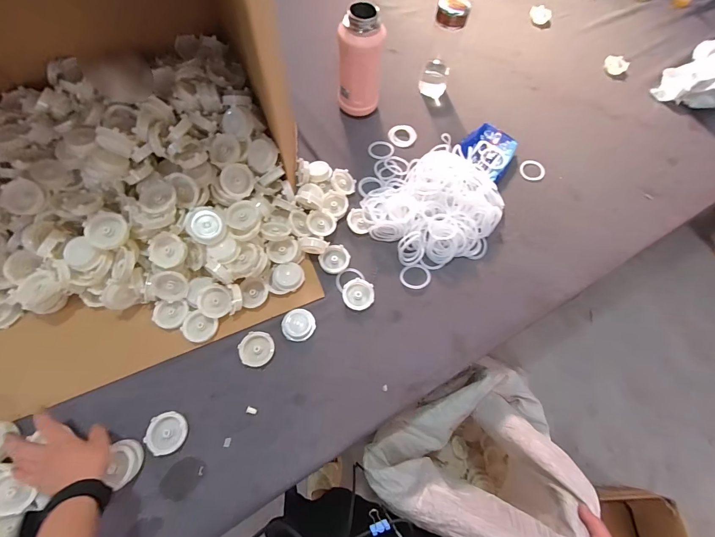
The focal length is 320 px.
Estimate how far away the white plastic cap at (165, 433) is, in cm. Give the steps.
Opposite edges: (145, 433), (188, 433)
Physical size ≈ 6.8 cm
Size in pixels = 188 - 145 = 43 px
Distance from the camera = focal length · physical size / size in pixels = 320 · 6.8 / 43 = 50.6 cm
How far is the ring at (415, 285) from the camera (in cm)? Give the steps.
Opposite edges: (399, 277), (431, 277)
Physical size ≈ 6.4 cm
Size in pixels = 431 - 399 = 32 px
Distance from the camera = focal length · physical size / size in pixels = 320 · 6.4 / 32 = 64.0 cm
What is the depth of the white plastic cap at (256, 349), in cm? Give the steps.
Opposite edges: (237, 349), (275, 349)
Physical size ≈ 6.6 cm
Size in pixels = 275 - 237 = 38 px
Distance from the camera = focal length · physical size / size in pixels = 320 · 6.6 / 38 = 55.6 cm
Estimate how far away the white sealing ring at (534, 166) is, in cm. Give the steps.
Opposite edges: (518, 170), (545, 170)
Physical size ≈ 6.4 cm
Size in pixels = 545 - 518 = 27 px
Distance from the camera = focal length · physical size / size in pixels = 320 · 6.4 / 27 = 75.9 cm
